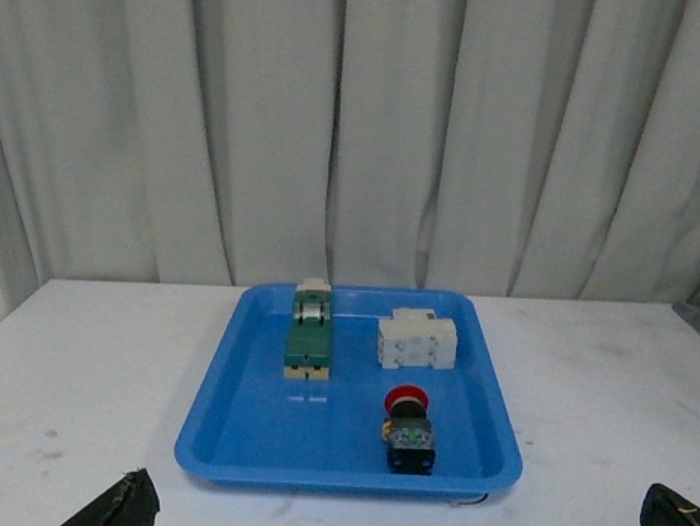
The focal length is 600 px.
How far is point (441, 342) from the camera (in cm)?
59.1
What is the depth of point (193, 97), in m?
0.626
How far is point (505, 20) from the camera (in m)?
0.569
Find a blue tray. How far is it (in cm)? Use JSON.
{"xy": [262, 427], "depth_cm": 52.7}
